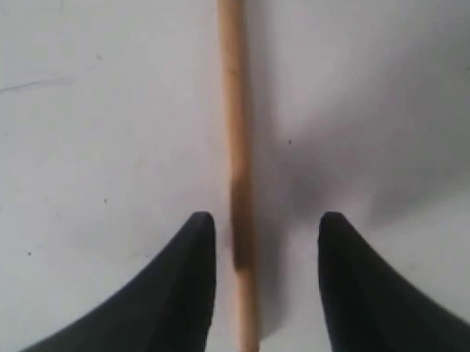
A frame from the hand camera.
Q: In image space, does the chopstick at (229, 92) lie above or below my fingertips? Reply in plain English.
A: In the frame, the chopstick at (229, 92) is above the fingertips.
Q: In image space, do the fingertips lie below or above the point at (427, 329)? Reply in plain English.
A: The fingertips appear above the point at (427, 329) in the frame.
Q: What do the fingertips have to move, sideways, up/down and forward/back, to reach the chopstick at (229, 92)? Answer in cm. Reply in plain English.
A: 1 cm to the left, 4 cm up and 3 cm forward to reach the chopstick.
